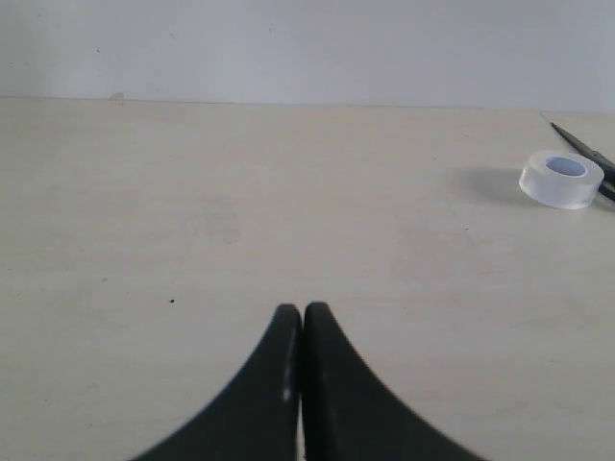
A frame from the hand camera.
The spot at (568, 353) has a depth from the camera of 13 inches.
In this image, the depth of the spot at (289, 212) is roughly 18 inches.
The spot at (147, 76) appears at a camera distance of 26 inches.
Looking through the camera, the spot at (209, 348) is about 13 inches away.
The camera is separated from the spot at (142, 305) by 14 inches.
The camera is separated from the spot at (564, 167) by 20 inches.
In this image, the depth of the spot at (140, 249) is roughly 16 inches.
